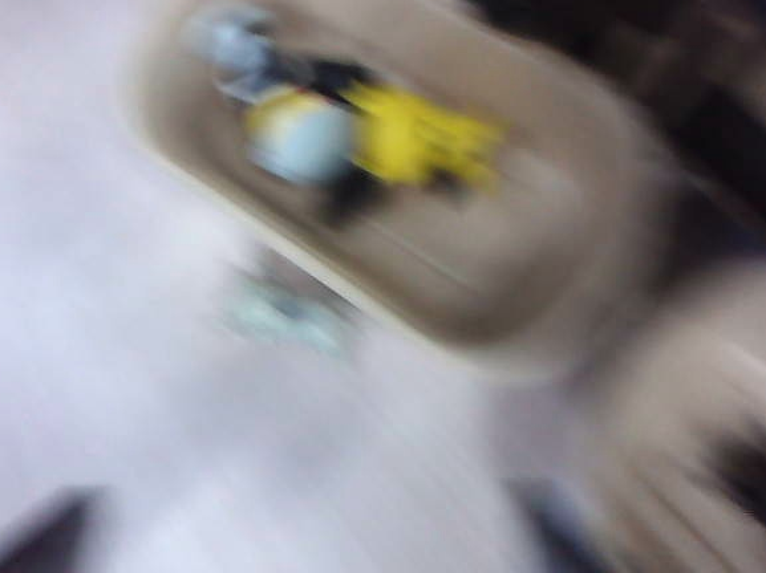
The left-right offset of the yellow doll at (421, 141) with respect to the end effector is 26 mm right.
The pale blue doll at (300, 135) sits 227 mm from the camera.
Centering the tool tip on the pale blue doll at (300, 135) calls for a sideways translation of 20 mm left.
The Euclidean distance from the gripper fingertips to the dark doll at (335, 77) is 173 mm.
